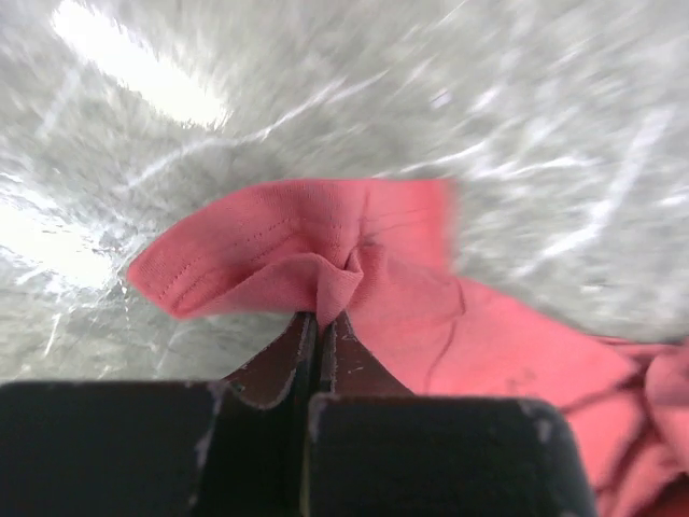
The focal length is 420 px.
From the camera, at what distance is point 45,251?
0.567 ft

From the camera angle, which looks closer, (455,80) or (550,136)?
(455,80)

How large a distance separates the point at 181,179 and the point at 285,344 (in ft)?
0.377

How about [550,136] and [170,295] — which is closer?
[170,295]

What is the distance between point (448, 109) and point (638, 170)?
15.7 centimetres

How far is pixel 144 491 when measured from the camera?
0.095ft

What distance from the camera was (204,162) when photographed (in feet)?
0.609

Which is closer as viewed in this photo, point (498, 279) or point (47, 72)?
point (47, 72)

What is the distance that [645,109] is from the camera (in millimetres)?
269

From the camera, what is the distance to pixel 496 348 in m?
0.264

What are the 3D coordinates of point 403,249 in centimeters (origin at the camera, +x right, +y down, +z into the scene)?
(3.3, -0.6, 22.8)

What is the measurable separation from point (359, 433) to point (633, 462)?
0.373 m

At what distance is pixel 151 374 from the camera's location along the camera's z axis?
0.201 m

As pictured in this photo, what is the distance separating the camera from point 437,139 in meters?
0.222

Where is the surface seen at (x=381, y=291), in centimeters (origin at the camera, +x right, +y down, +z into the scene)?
(2.0, 1.6, 22.3)

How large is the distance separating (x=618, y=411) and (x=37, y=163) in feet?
1.252

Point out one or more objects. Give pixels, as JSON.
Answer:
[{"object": "red cloth", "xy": [323, 275]}]

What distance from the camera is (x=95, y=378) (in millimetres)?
192
